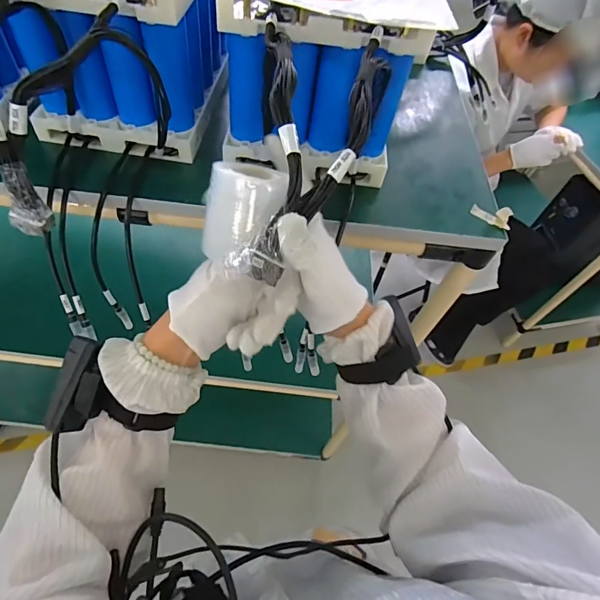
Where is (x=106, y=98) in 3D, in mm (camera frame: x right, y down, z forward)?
(-201, -209, 403)

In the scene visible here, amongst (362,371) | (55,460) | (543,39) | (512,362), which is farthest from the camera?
(512,362)

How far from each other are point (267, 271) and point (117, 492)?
0.199 meters

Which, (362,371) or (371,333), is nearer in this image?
(371,333)

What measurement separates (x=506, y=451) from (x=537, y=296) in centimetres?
79.4

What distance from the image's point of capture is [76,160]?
1.386 ft

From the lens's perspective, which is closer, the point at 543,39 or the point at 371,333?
the point at 371,333

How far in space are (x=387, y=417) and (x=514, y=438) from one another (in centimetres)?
183.2

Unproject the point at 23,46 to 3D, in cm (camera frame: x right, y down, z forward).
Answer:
(-26.5, -24.2, 36.4)

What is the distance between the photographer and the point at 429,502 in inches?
14.30

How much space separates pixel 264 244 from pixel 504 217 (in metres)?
0.294

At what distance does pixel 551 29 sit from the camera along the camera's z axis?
0.904 m

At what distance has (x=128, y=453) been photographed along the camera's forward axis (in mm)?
304

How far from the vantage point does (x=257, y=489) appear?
1.215 metres

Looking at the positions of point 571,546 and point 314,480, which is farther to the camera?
point 314,480

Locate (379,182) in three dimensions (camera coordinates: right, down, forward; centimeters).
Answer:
(8.5, -12.7, 44.3)

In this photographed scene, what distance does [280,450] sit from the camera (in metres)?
1.240

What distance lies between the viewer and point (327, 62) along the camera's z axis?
0.360 metres

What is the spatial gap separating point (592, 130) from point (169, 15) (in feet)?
5.108

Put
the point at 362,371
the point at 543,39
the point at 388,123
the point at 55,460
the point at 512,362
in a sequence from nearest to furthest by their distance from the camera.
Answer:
1. the point at 55,460
2. the point at 362,371
3. the point at 388,123
4. the point at 543,39
5. the point at 512,362

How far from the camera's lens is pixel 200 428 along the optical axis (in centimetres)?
123.9

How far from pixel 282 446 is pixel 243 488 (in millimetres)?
160

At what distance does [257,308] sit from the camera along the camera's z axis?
1.096 feet
